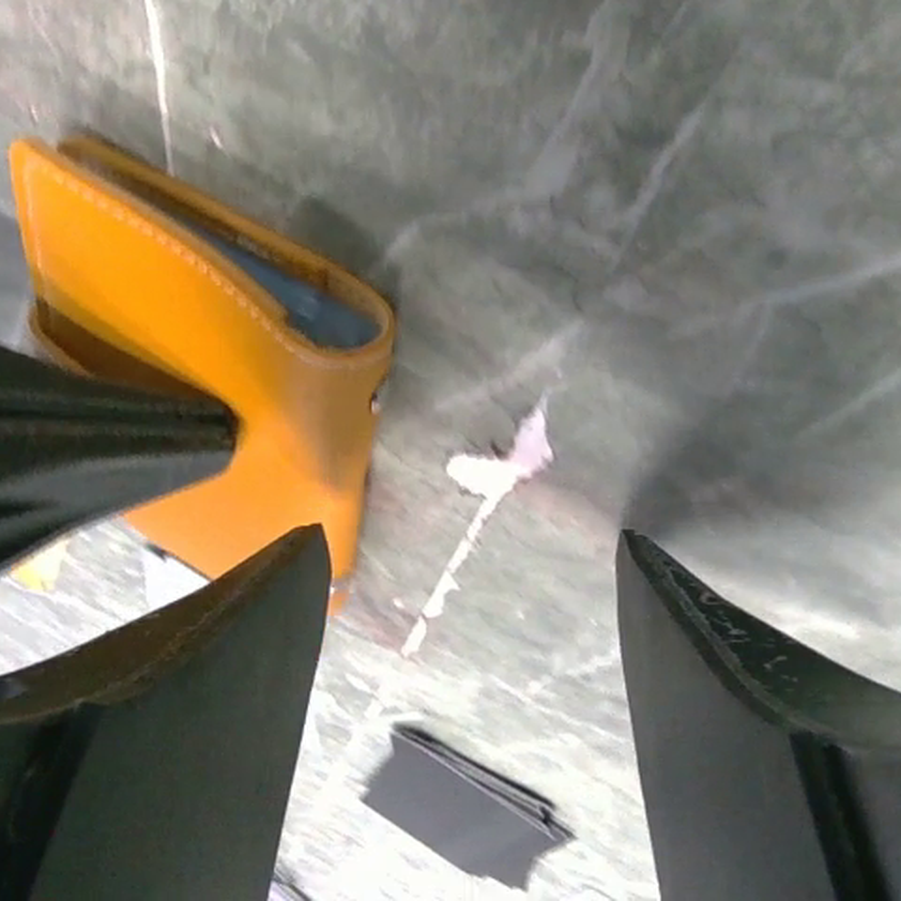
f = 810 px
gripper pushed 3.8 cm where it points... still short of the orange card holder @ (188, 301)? no
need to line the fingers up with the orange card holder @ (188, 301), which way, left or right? left
